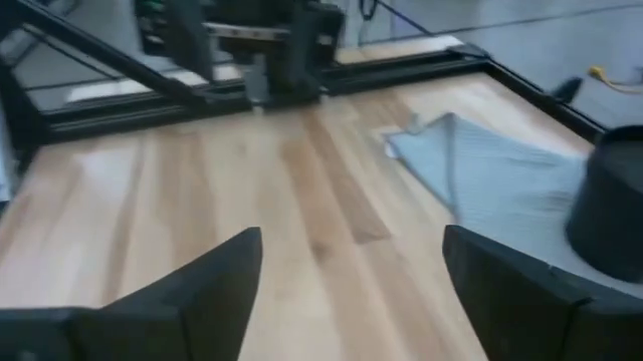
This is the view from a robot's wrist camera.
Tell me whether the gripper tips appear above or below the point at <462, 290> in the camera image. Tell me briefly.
In the camera image, the gripper tips are above the point at <462, 290>.
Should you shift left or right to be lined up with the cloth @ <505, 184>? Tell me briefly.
Should be right.
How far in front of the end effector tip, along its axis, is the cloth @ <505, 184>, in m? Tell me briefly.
Still 0.25 m.
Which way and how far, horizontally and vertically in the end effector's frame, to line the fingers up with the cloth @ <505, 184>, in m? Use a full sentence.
It's 0.20 m right and 0.08 m down in the gripper's frame.
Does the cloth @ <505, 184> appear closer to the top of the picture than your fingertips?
Yes.
